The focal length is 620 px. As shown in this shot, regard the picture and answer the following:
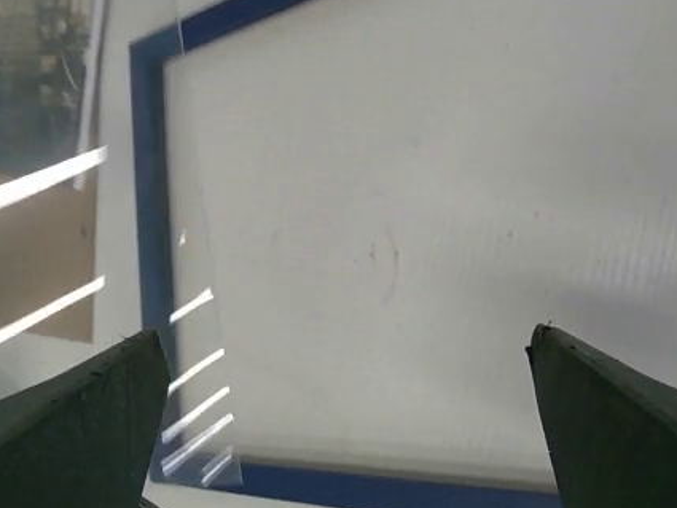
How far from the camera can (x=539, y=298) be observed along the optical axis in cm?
31.6

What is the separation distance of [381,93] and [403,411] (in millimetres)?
189

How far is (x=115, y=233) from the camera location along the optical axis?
52.0 centimetres

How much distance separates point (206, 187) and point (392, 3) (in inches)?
7.30

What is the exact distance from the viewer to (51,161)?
0.58m

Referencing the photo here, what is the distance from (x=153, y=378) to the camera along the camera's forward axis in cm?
13.9

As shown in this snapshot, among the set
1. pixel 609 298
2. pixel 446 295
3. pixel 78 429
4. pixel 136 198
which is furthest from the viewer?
pixel 136 198

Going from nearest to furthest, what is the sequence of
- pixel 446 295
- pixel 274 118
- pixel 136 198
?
pixel 446 295, pixel 274 118, pixel 136 198

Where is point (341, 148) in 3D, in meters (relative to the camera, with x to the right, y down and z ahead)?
(0.002, -0.066, 0.391)

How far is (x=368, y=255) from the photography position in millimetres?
377

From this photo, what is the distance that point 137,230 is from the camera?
49.3cm

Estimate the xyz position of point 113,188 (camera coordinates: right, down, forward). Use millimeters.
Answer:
(-187, -54, 523)

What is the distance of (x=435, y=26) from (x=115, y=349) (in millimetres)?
292

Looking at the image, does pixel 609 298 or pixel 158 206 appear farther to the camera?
pixel 158 206

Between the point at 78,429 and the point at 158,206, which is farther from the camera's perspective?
the point at 158,206

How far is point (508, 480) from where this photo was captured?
1.051 feet

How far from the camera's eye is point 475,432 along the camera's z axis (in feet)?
1.09

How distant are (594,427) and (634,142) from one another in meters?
0.22

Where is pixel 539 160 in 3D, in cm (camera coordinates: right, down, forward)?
(10.4, -4.8, 31.9)

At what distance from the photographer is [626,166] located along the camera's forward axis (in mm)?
294

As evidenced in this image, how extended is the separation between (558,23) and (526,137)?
5.9cm

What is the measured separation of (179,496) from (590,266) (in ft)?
1.12

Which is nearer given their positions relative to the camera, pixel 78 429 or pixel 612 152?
pixel 78 429
